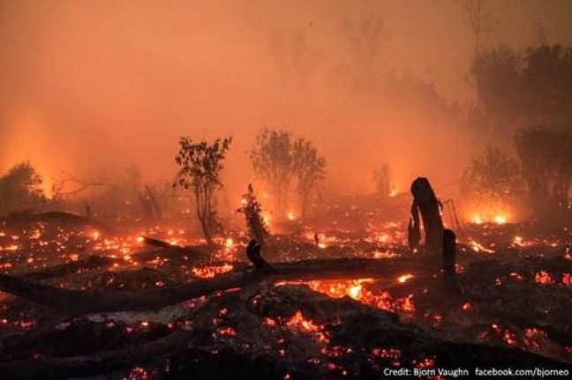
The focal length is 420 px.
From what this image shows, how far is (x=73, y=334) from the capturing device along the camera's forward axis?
11.7 metres

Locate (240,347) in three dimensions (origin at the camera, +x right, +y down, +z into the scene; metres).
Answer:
(-1.18, 4.11, 10.82)

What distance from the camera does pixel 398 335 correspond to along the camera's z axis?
10.8 m

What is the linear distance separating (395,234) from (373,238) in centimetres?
391

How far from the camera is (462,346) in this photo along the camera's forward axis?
1009cm

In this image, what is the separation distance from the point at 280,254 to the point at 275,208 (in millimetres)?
34424

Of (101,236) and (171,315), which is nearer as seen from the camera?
(171,315)

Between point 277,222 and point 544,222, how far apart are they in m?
25.6

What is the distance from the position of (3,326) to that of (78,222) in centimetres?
1289

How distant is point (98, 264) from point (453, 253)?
1444cm

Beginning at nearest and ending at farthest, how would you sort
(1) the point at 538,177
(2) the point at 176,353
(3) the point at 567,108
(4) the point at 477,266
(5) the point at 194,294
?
(2) the point at 176,353 < (5) the point at 194,294 < (4) the point at 477,266 < (1) the point at 538,177 < (3) the point at 567,108

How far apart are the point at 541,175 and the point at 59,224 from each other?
151 ft

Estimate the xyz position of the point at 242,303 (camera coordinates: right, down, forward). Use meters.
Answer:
(-1.32, 3.45, 12.62)

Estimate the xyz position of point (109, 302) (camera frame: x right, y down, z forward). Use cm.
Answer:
(-499, 320, 1180)

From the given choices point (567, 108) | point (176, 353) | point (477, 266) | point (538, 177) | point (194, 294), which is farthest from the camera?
point (567, 108)

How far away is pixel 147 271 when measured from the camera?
663 inches

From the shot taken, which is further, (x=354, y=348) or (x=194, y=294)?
(x=194, y=294)

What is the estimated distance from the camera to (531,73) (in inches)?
2206

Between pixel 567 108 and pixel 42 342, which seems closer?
pixel 42 342

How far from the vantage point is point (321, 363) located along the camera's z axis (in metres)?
9.98

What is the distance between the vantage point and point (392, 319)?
39.5 feet

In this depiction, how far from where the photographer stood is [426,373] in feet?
30.8

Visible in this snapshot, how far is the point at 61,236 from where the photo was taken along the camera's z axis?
1151 inches
